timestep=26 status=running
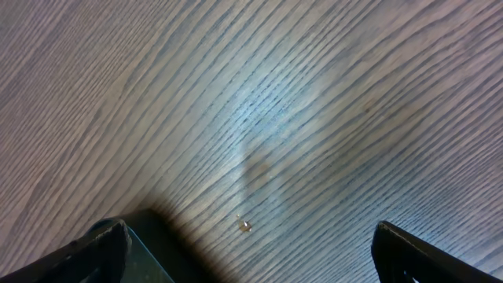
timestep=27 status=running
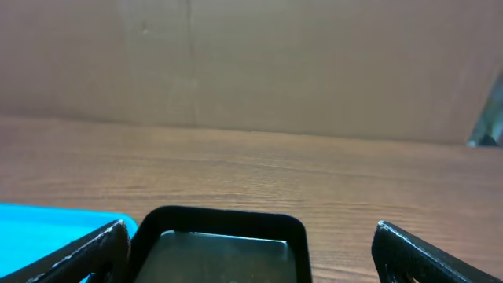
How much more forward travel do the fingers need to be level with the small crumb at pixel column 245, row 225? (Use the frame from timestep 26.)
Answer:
89 millimetres.
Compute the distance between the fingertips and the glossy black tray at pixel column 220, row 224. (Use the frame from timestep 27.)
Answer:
235 millimetres.
